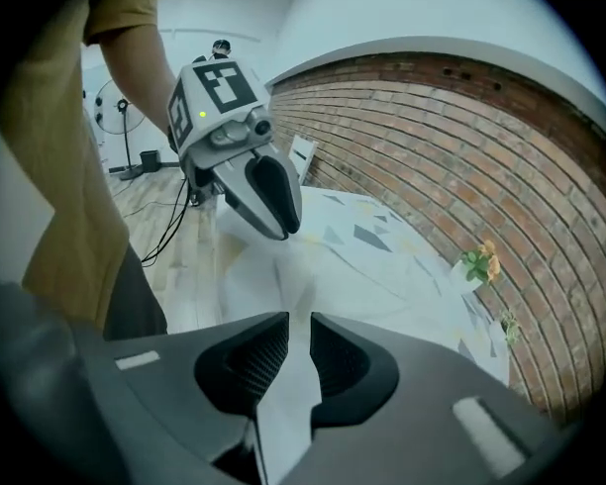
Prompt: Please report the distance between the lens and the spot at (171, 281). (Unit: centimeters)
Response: 72

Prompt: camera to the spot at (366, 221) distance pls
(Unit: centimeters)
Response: 39

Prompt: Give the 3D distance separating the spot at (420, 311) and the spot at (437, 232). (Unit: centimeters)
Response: 37

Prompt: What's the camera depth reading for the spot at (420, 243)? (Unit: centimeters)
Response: 41

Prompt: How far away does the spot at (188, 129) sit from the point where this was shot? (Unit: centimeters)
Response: 8

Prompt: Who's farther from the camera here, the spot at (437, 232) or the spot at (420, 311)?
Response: spot at (437, 232)

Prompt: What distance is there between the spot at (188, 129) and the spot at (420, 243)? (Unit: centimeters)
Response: 58

